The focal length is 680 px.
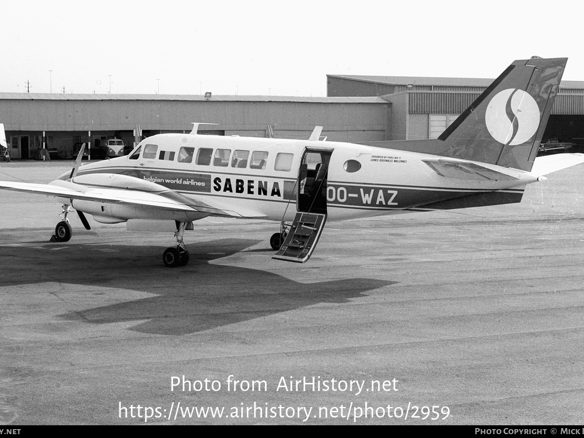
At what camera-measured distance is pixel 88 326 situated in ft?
40.0

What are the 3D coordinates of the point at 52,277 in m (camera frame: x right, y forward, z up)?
(-5.73, 16.20, -1.39)

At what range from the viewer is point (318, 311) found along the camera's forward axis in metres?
13.5

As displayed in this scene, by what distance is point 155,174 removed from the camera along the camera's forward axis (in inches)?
775

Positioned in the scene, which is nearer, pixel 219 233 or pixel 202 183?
pixel 202 183

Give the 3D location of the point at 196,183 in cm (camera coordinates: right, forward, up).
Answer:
(-267, 1903, 98)

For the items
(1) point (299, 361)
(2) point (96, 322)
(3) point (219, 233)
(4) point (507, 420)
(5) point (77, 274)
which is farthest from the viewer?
(3) point (219, 233)

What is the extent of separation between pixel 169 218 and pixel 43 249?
15.8 feet

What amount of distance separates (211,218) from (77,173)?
875cm

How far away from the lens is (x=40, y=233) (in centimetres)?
2318

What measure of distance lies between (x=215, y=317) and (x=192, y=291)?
88.5 inches

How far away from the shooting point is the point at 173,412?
841cm

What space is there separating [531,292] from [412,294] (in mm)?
2747

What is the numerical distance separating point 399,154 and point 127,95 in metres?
66.9

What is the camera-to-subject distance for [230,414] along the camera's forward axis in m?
8.40

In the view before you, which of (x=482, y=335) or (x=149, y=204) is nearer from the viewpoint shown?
(x=482, y=335)

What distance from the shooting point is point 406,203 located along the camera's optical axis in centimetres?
1652

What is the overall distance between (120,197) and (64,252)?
12.4ft

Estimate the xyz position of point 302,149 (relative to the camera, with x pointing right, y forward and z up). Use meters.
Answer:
(0.27, 17.74, 1.81)

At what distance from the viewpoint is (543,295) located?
15.1m

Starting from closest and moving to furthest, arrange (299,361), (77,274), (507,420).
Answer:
1. (507,420)
2. (299,361)
3. (77,274)

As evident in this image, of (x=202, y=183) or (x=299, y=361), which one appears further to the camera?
(x=202, y=183)

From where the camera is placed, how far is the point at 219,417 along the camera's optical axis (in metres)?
8.30
